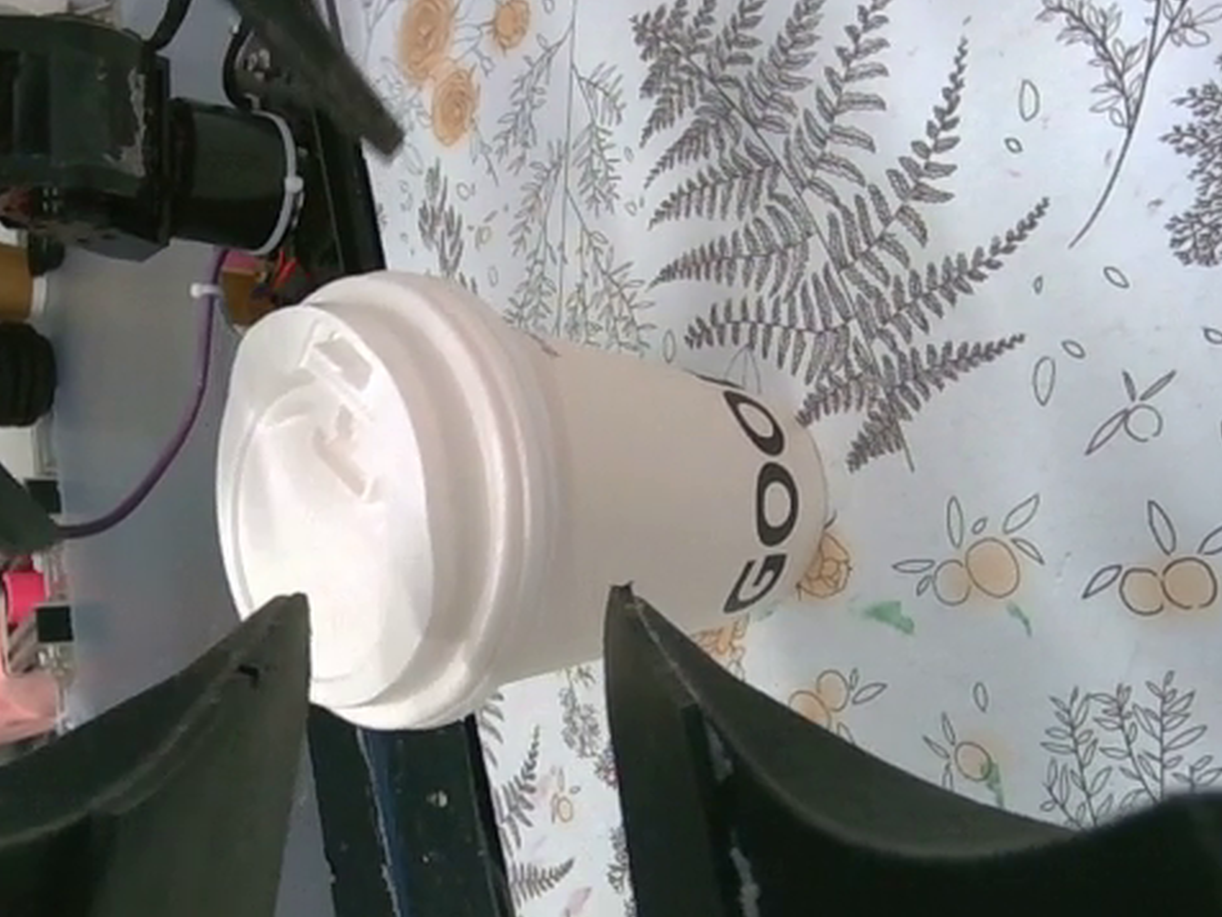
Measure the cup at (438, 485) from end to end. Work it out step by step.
True span ≈ 12.1 cm
Endpoints: (224, 561), (722, 385)
Apparent span = √((722 − 224)² + (561 − 385)²) = 528 px
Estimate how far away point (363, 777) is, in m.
0.43
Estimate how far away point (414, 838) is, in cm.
40.1
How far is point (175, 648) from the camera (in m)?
0.61
